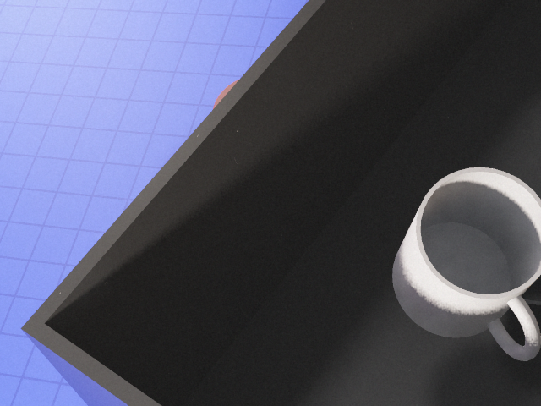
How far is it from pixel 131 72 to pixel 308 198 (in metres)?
0.29

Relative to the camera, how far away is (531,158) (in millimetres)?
1033

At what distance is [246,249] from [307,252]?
0.09 metres

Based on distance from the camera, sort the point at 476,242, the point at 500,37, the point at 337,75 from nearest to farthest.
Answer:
the point at 476,242 → the point at 337,75 → the point at 500,37

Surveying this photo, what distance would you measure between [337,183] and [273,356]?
156mm

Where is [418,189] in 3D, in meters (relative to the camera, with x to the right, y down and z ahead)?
(0.126, -0.012, 1.043)

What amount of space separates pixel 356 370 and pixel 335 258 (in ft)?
0.35

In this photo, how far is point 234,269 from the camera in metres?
0.95

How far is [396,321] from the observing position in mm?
979

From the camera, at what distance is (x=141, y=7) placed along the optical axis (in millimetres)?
1243

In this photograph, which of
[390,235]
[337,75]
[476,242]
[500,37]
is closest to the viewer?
[476,242]

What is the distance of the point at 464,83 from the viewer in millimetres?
1093

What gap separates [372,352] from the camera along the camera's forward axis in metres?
0.97

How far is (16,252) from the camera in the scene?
111.0cm

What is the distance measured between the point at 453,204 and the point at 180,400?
0.930ft

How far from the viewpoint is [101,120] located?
117.3 cm

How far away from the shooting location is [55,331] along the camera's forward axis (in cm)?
80.6

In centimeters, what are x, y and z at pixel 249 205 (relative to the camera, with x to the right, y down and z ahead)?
(-1.6, 0.2, 93.1)

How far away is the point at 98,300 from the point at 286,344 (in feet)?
0.70

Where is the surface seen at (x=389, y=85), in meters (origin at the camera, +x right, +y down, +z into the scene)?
(0.100, -0.098, 1.024)

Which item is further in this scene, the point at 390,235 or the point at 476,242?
the point at 390,235

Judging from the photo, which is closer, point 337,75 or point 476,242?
point 476,242

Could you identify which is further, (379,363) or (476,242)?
(379,363)
